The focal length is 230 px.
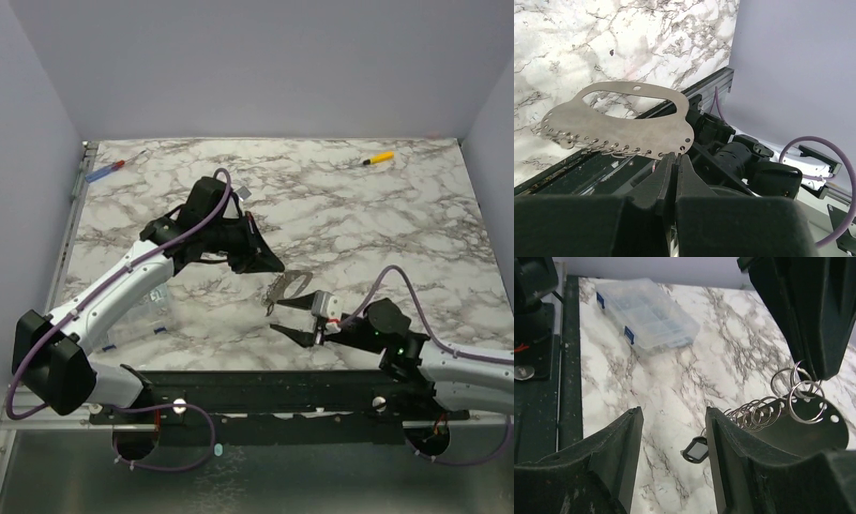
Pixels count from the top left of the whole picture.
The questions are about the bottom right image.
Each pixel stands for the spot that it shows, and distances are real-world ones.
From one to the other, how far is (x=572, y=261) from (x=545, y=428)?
47.3 centimetres

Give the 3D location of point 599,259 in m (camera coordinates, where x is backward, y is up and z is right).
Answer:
(-0.585, 0.328, -0.223)

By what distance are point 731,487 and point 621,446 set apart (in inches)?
1.96

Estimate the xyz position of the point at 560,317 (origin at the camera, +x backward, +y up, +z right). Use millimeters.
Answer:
(-439, 132, -243)

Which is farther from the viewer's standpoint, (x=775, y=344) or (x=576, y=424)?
(x=775, y=344)

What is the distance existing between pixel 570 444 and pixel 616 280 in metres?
0.492

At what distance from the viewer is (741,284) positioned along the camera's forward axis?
0.775 m

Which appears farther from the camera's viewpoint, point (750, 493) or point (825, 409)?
point (825, 409)

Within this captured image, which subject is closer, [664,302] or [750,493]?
[750,493]

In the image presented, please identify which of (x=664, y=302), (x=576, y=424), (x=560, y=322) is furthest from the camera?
(x=664, y=302)

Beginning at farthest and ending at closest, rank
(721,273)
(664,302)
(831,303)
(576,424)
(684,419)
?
(721,273), (664,302), (684,419), (576,424), (831,303)

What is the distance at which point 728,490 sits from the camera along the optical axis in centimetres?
8.0

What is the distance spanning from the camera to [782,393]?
1.465 ft

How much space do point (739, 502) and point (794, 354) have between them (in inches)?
3.96

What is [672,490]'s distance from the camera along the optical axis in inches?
11.15

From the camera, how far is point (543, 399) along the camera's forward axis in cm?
32.2

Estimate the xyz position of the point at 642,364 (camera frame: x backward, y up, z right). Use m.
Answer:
(-0.411, 0.038, -0.076)

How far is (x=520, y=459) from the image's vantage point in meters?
0.264

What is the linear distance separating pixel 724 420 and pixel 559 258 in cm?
64.8

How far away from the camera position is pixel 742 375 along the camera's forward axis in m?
0.453

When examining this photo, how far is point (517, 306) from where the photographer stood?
30.5 cm

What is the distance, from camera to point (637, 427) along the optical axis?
0.439ft

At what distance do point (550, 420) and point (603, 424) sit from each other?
0.226ft
